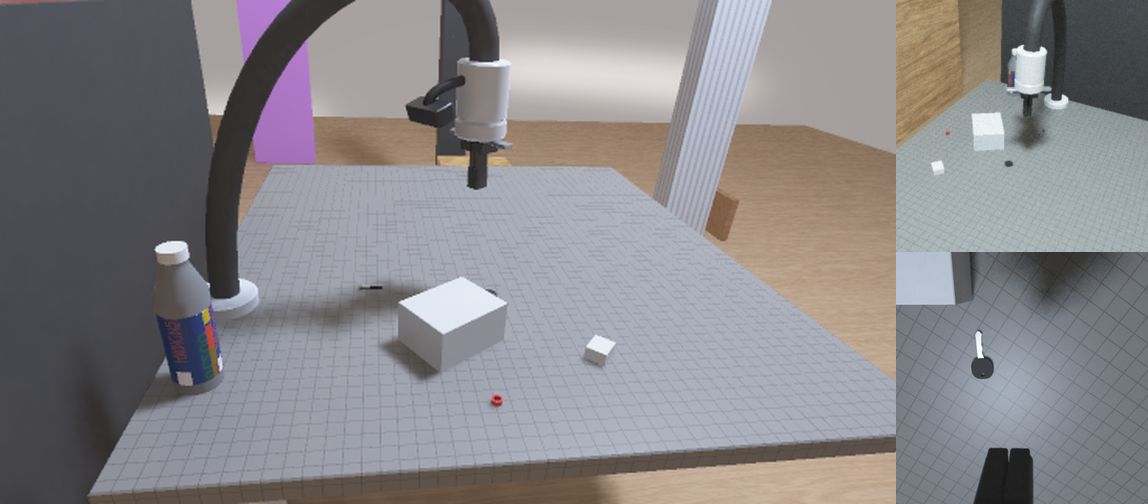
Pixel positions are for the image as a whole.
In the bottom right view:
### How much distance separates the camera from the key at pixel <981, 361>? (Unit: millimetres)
about 281 millimetres

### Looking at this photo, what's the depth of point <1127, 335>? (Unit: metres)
about 0.269 metres

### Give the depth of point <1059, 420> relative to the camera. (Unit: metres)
about 0.304 metres

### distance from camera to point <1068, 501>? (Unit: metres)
about 0.341 metres

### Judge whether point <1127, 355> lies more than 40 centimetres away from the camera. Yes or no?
no

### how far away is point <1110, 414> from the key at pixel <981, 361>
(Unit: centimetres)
about 15.5 centimetres

